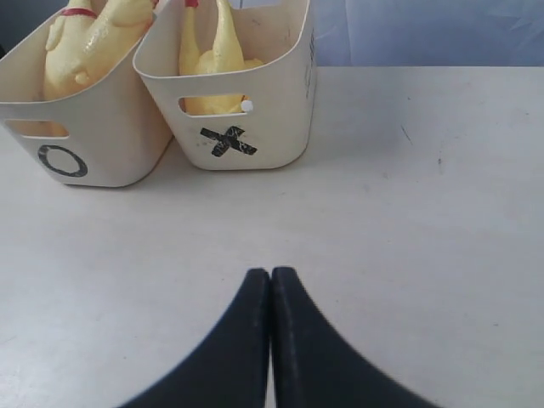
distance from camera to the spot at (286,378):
71 millimeters.
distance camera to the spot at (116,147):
479 millimeters.
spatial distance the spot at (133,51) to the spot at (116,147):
108 millimeters.
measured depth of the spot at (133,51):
448 millimeters.
